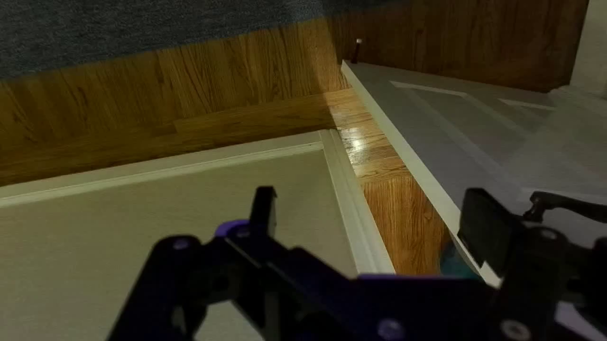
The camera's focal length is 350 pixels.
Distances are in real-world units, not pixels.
Prompt: Between the spot at pixel (x=480, y=221) and the spot at pixel (x=512, y=282), how far is it?
Response: about 6.3 centimeters

Prompt: How far off is the spot at pixel (x=272, y=296) from whoever took this picture?
Response: about 9.3 centimeters

Prompt: Compared to the spot at pixel (x=512, y=282), how much farther from the lens is the spot at pixel (x=570, y=258)?
Response: about 2.2 centimeters

Prompt: From the spot at pixel (x=272, y=296), how far is the spot at pixel (x=501, y=258)?
Response: about 9.1 centimeters

Prompt: Which one is deeper in the image, the spot at pixel (x=519, y=251) or the spot at pixel (x=501, y=258)?
Response: the spot at pixel (x=501, y=258)

Prompt: How far from the spot at pixel (x=519, y=251) is the spot at pixel (x=487, y=250)?
Response: about 3.8 centimeters

Prompt: Let me know the depth of the spot at pixel (x=487, y=250).
Response: about 14.0 centimeters

Prompt: camera to the spot at pixel (x=480, y=221) distance pls
Response: about 14.6 centimeters

